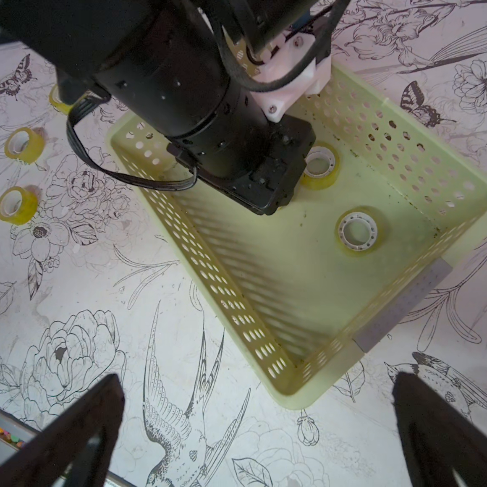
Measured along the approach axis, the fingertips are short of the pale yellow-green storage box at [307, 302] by 0.161 m.
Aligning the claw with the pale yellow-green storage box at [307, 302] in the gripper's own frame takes 0.045 m right and 0.097 m down.
